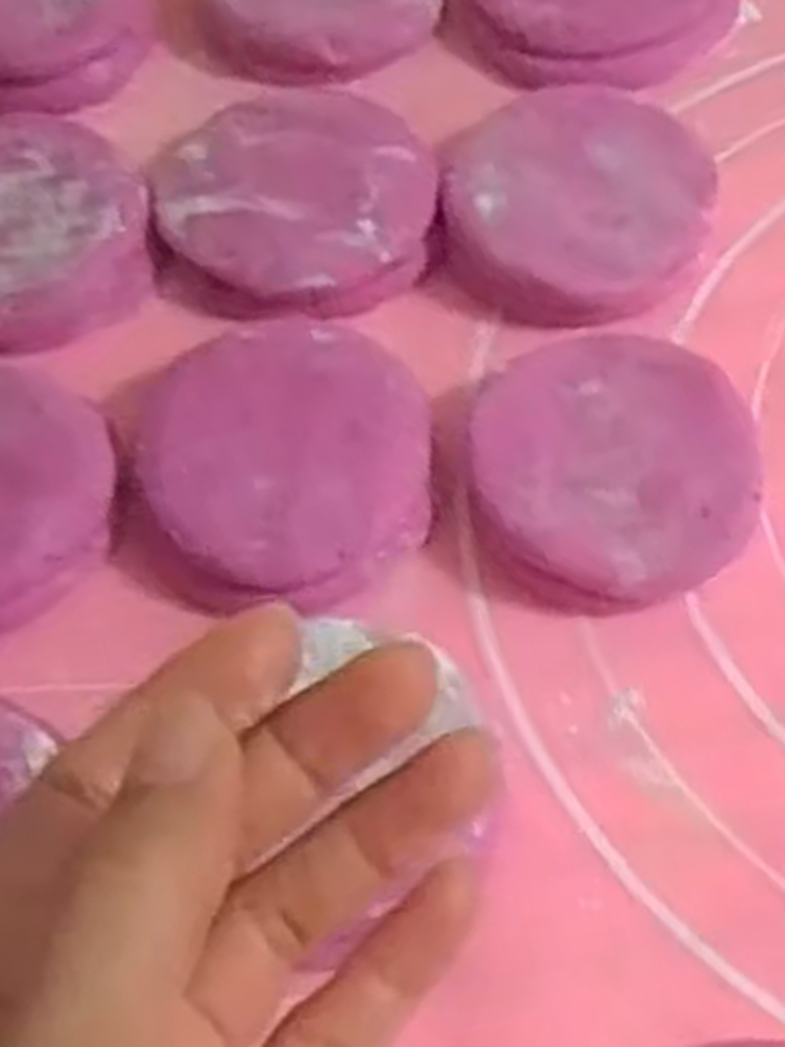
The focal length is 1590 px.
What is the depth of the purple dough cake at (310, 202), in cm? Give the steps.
Edge pixels: (150, 202), (436, 202)
True size ≈ 7.9 cm
Apparent size = 436 - 150 = 286 px
Depth = focal length * true size / apparent size = 1590 * 7.9 / 286 = 43.9 cm
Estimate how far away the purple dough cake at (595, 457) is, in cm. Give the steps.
Edge pixels: (464, 474), (763, 474)
True size ≈ 7.3 cm
Apparent size = 763 - 464 = 299 px
Depth = focal length * true size / apparent size = 1590 * 7.3 / 299 = 38.8 cm
